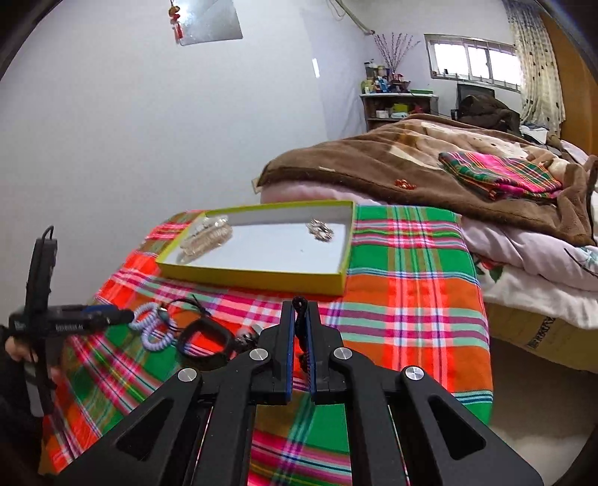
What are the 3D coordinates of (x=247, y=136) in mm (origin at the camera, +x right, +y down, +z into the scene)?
(-275, -639, 1155)

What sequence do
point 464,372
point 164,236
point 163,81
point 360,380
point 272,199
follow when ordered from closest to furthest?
1. point 360,380
2. point 464,372
3. point 164,236
4. point 272,199
5. point 163,81

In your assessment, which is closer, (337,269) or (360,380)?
(360,380)

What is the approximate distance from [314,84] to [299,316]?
70.57 inches

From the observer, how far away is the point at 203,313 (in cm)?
24.2

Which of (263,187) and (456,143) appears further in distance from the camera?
(456,143)

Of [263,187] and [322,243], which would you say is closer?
[322,243]

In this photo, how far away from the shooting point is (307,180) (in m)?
0.516

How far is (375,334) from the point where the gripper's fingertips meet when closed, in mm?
94

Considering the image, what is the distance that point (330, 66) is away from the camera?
1.439m

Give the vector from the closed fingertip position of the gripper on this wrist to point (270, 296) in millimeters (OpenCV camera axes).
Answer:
(-30, 13, 120)

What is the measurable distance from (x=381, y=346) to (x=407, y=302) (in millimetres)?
56

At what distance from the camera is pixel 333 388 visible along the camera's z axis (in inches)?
2.53

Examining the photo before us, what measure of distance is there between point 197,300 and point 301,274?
13.6cm

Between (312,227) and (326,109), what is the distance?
1.633 meters

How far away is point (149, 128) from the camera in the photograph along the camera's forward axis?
751mm

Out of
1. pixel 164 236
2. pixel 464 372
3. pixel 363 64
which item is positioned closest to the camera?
pixel 464 372

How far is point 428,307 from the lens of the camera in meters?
0.190

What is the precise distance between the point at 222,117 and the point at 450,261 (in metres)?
1.188

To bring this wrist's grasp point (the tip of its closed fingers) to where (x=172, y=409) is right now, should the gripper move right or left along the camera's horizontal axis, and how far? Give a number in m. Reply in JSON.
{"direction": "left", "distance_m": 0.037}

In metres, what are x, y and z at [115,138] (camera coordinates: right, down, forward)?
(-0.758, -0.470, 0.648)

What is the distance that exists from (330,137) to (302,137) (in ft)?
1.103

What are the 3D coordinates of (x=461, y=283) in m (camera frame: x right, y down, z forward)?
(0.176, 0.035, 0.200)

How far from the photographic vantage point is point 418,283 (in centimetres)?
21.8

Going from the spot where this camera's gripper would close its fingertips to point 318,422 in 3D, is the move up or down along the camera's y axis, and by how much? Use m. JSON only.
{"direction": "down", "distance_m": 0.090}

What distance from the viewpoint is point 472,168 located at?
477mm

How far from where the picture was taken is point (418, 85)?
5.541ft
